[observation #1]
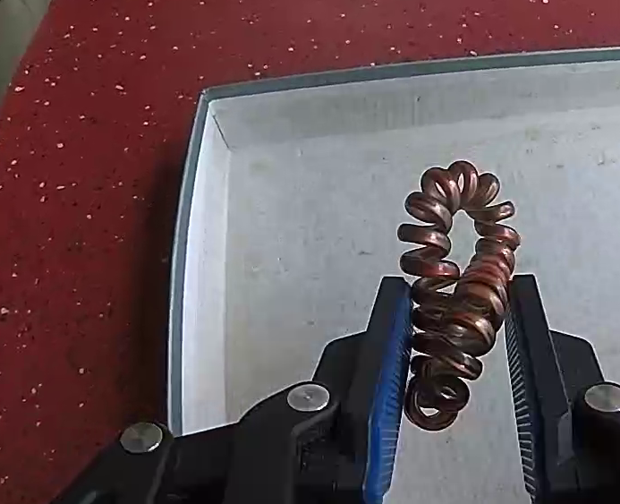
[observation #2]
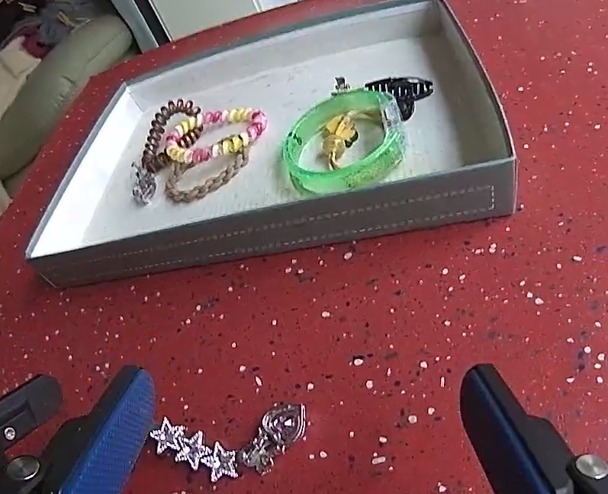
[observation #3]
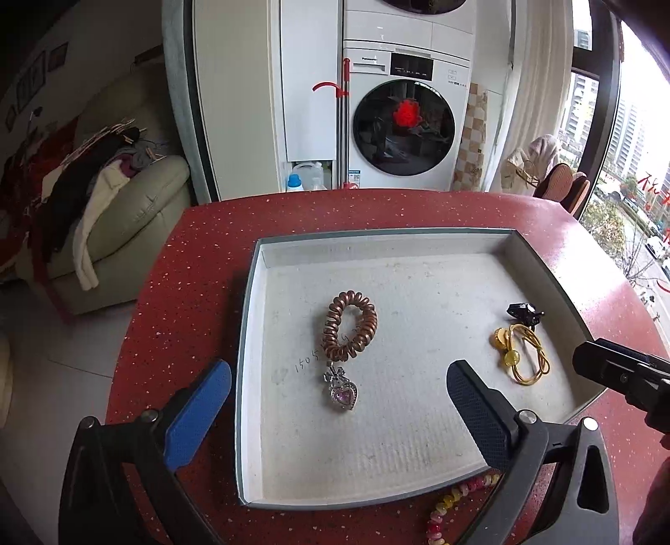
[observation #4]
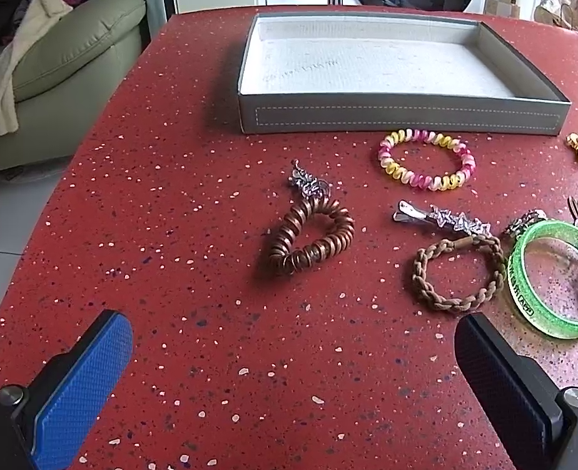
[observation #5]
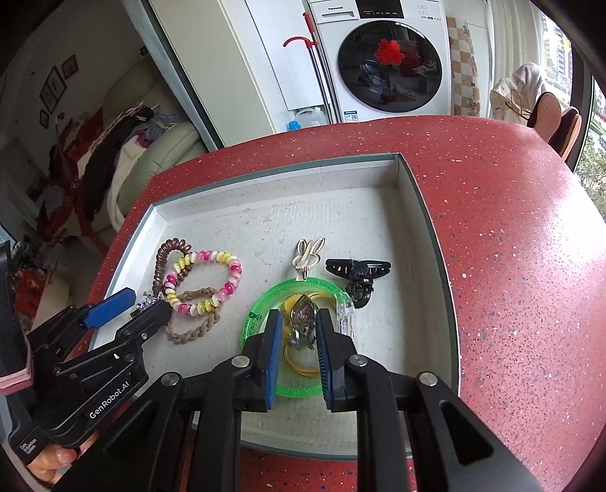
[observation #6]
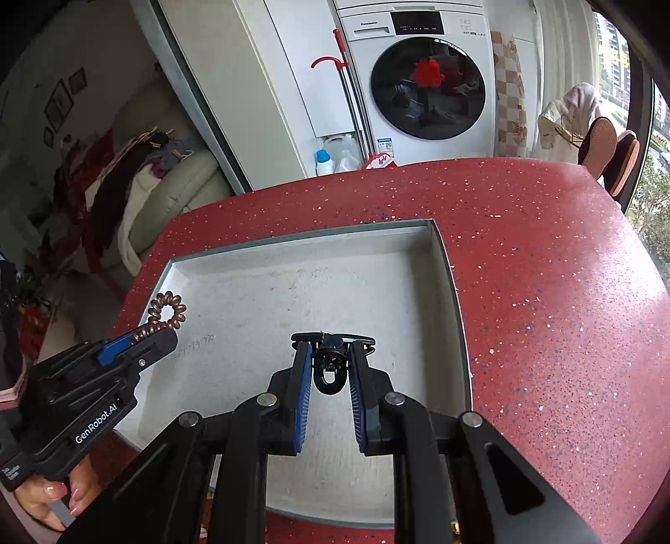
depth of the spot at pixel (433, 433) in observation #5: 4 centimetres
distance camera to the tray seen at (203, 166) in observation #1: 20 centimetres
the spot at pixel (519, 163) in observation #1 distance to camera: 21 centimetres
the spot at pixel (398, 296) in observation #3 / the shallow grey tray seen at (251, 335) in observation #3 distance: 13 centimetres
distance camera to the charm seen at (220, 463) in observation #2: 18 centimetres
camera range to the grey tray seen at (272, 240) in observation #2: 24 centimetres
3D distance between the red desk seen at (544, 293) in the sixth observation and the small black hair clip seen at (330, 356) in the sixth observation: 19 centimetres
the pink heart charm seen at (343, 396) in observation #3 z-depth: 16 centimetres
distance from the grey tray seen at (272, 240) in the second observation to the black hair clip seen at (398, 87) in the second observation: 13 centimetres
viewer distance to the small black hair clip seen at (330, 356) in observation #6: 11 centimetres
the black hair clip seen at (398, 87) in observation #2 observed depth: 27 centimetres
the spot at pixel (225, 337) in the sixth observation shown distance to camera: 22 centimetres
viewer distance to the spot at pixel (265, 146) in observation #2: 31 centimetres
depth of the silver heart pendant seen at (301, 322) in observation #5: 14 centimetres
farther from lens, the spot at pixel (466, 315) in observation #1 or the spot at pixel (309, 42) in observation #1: the spot at pixel (309, 42) in observation #1
